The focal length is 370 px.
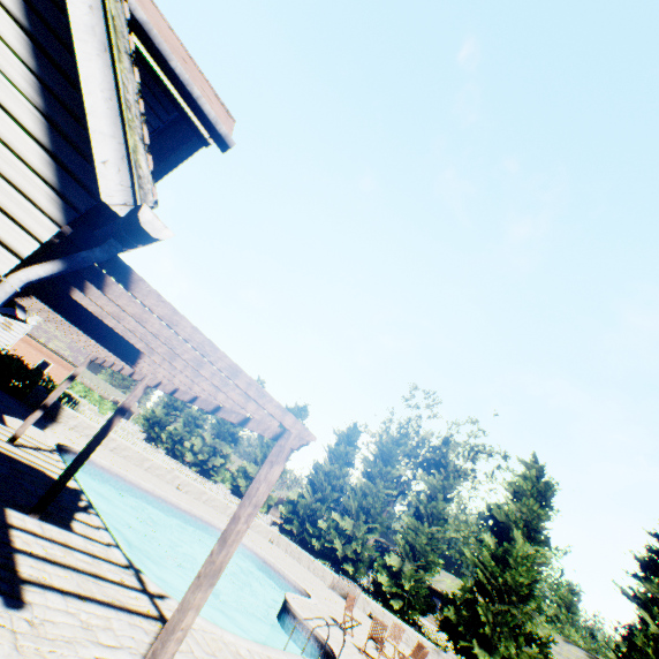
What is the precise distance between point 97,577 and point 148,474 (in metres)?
18.0

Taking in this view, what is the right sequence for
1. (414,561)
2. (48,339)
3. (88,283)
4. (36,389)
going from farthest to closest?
(48,339) > (414,561) > (36,389) > (88,283)

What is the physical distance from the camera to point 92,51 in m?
2.32

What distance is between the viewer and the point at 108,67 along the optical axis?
2.39 m

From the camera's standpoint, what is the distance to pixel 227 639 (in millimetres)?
6794

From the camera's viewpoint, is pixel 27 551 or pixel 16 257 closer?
pixel 16 257

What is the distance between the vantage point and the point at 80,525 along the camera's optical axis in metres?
7.55

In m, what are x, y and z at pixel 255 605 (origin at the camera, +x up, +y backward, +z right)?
(-13.63, -18.45, -3.69)

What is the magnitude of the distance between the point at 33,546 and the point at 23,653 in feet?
8.40

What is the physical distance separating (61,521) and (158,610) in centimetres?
273

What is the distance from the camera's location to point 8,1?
232 centimetres

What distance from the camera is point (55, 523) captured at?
22.7 ft

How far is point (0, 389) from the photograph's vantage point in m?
17.6

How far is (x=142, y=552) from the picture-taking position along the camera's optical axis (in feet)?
57.9

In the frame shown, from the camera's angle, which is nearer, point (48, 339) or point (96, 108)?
point (96, 108)

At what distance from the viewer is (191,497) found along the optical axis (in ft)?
80.3

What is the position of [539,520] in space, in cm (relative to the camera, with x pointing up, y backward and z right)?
(-1180, -2333, 1302)

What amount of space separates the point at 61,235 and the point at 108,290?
1.22 m

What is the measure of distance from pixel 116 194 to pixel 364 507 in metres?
30.6

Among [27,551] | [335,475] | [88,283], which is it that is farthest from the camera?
[335,475]

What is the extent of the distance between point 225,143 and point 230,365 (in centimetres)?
275

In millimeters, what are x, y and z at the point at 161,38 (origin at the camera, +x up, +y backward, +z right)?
(3409, -4218, -1966)

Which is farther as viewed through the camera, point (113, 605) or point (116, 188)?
point (113, 605)
